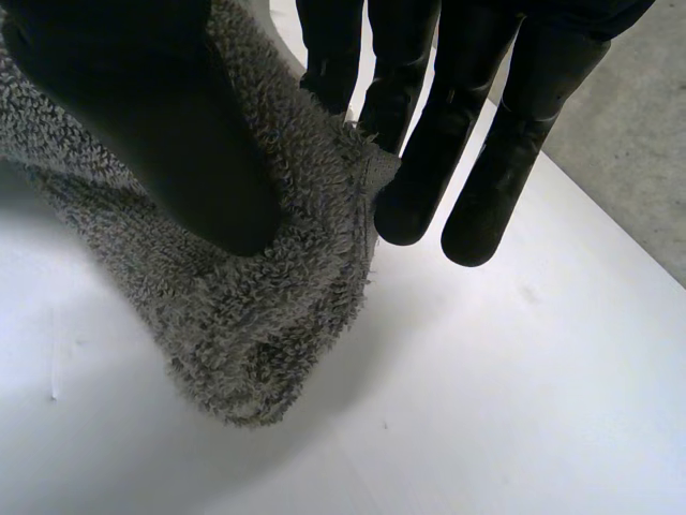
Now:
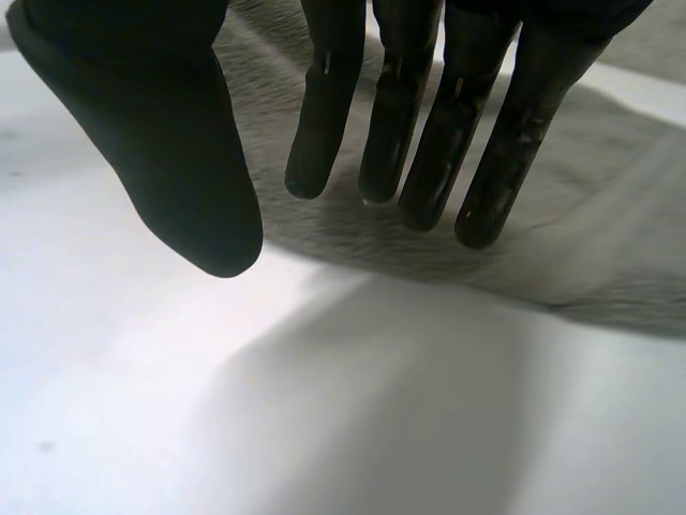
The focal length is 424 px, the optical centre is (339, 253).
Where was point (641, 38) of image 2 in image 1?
[648, 200]
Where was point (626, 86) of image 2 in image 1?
[615, 241]
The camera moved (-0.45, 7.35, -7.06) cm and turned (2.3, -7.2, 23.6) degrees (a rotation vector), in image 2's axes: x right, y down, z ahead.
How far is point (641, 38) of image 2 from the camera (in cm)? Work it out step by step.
Match in image 1: (648, 200)
Lens distortion: small
Without the rotation = (648, 200) rotated by (-2.3, 7.2, -23.6) degrees = (682, 71)
Parallax in x = 682 - 641 = 41 px
Pixels from centre = 682 - 339 = 343 px
Depth = (focal length * move right - pixels from centre * move ahead) / parallax = (424 * (-0.45) - 343 * (-7.06)) / 41 = (-190.8 - (-2421.58)) / 41 = 2230.78 / 41 = 54.4 cm
